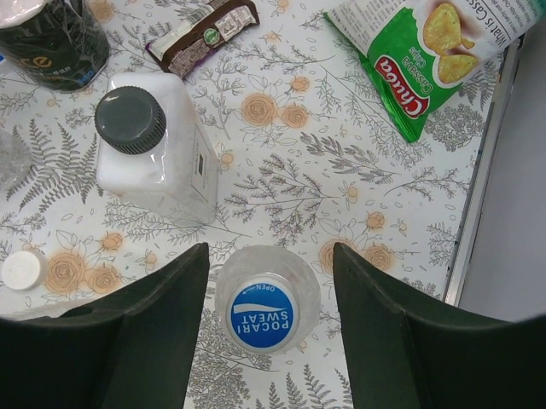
The wide white cap at (26, 267) and the labelled bottle at (156, 161), which one is more close to the robot fingers? labelled bottle
